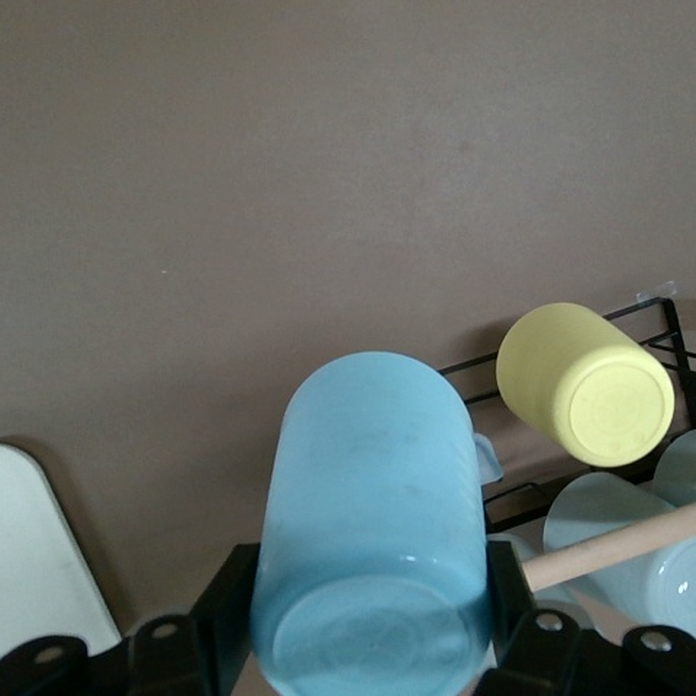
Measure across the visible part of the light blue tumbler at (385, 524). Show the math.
True span: about 5.9 cm
Endpoints: (264, 524), (483, 524)
Span in pixels = 483 - 264 = 219 px
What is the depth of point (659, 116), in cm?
39.4
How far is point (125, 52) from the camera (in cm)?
35.2
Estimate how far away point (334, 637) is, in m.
0.130
